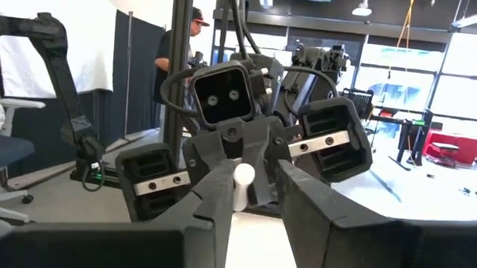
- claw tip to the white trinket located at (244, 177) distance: 0.9 cm.
